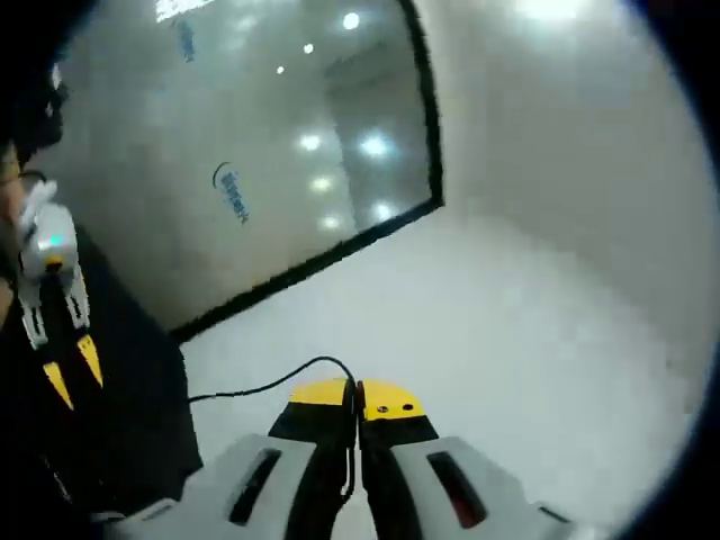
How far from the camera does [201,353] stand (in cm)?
77.1

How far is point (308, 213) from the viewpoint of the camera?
939mm

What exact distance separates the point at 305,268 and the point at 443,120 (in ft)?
3.507

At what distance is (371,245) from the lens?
116.0 centimetres

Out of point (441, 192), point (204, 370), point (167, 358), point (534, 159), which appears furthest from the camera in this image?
point (441, 192)

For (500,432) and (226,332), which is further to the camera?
(226,332)

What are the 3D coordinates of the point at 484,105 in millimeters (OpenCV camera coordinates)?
(615, -804, 836)

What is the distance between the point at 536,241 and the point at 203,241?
153.0 centimetres

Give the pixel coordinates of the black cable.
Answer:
(253, 390)

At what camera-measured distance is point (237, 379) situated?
67.8 centimetres

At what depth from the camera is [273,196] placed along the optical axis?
81.5cm

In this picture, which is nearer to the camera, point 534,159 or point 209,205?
point 209,205

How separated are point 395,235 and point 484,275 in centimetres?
49.2

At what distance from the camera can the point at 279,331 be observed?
32.74 inches

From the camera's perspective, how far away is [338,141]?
33.23 inches

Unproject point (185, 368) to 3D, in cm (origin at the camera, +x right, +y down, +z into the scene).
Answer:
(-70.4, 40.3, 70.7)

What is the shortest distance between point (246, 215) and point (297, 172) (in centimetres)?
24.7

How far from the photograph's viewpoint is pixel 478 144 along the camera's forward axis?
3.291 feet
